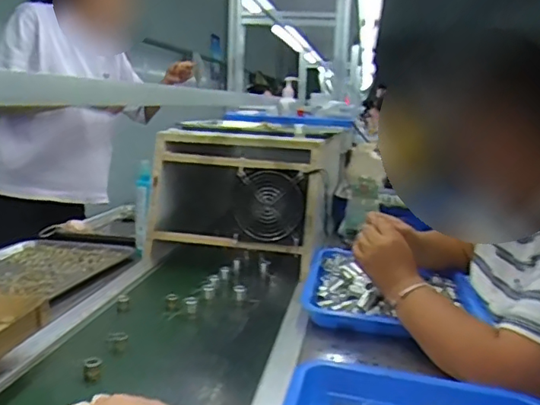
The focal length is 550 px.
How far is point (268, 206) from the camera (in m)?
1.11
